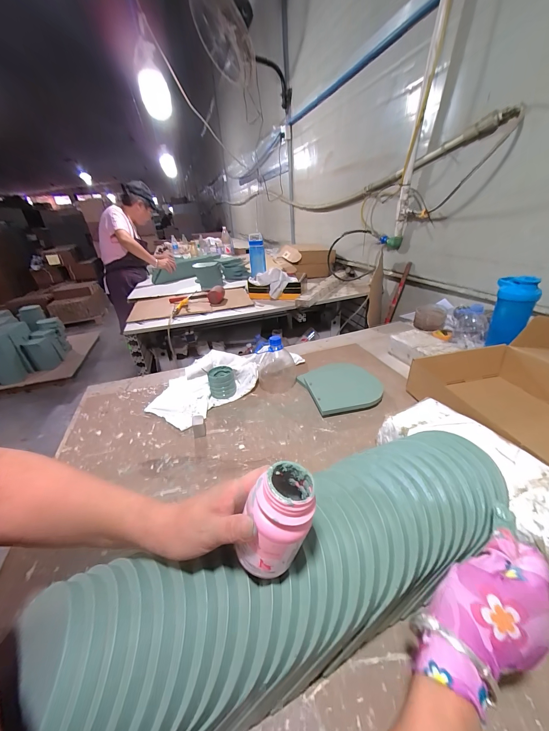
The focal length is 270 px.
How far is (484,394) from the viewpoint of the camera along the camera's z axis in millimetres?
652

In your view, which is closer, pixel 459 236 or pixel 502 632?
pixel 502 632

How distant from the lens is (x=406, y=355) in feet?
2.584

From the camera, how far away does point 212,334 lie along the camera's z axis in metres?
2.193

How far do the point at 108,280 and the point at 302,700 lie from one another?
8.631 ft

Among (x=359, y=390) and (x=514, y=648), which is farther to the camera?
(x=359, y=390)

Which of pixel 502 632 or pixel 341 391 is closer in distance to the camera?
pixel 502 632

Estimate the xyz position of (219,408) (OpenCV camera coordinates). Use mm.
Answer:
(-136, 105, 673)

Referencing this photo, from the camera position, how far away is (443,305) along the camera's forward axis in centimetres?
116.5

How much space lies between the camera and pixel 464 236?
1.054m

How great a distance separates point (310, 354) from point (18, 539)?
0.775 metres

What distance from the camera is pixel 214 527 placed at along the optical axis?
0.228m

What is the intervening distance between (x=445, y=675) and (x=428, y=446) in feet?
0.692

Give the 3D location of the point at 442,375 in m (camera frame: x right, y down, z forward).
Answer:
(0.406, 0.023, 0.662)

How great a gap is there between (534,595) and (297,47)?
220.4cm

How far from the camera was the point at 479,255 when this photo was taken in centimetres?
104.8

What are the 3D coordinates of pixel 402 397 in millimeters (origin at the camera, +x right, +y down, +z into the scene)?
(312, 77, 667)

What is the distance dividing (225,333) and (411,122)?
5.241 feet

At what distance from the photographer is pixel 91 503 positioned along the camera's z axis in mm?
273

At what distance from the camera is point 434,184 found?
106.6cm

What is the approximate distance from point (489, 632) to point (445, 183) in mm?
1324

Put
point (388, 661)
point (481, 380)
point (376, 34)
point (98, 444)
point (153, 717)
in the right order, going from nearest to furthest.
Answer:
1. point (153, 717)
2. point (388, 661)
3. point (98, 444)
4. point (481, 380)
5. point (376, 34)

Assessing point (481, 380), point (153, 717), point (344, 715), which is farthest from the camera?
point (481, 380)
